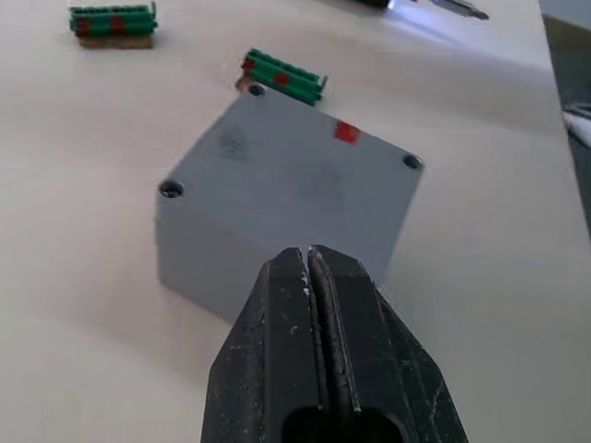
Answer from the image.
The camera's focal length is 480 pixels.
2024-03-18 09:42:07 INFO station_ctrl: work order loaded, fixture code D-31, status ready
Q1. Which lies at the greater depth: the spot at pixel (319,165) or the spot at pixel (232,219)?
A1. spot at pixel (319,165)

Q2. farther from camera: the spot at pixel (415,356) or the spot at pixel (358,209)?
A2. spot at pixel (358,209)

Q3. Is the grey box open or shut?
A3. Shut

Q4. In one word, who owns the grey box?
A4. Unknown

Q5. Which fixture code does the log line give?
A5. The fixture code in the log line is D-31.

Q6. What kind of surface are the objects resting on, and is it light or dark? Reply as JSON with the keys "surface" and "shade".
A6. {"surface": "tabletop", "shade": "light"}

Q7. Could you estimate how far the lid at pixel (310,167) is from the camera in centimeters? Round it. Just the number.
A7. 16

